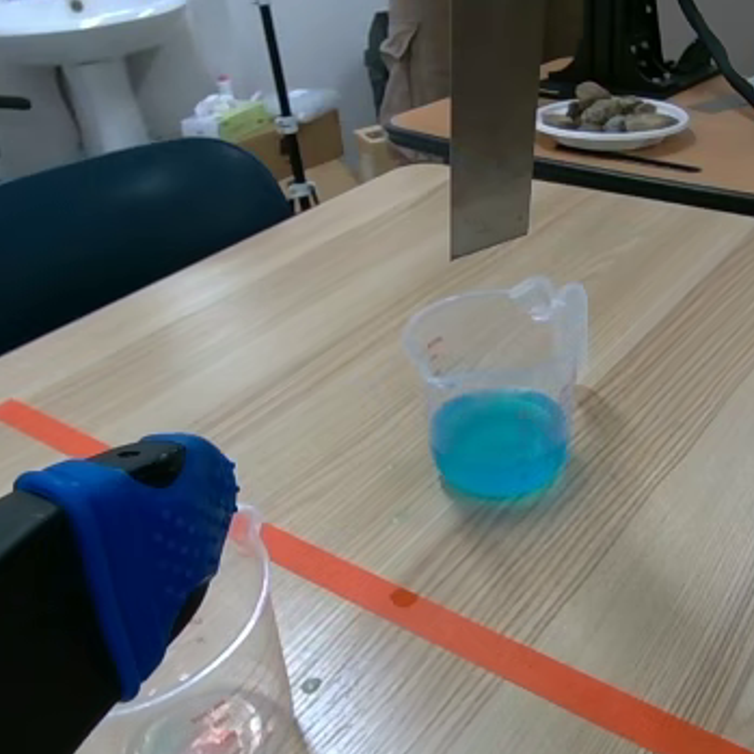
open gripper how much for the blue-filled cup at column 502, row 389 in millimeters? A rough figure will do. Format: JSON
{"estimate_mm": 77}
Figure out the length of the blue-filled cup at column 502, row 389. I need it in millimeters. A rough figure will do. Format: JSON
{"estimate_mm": 116}
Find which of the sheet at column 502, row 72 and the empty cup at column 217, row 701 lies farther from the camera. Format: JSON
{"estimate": "sheet"}
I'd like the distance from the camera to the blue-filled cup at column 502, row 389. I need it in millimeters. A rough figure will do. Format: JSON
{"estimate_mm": 417}
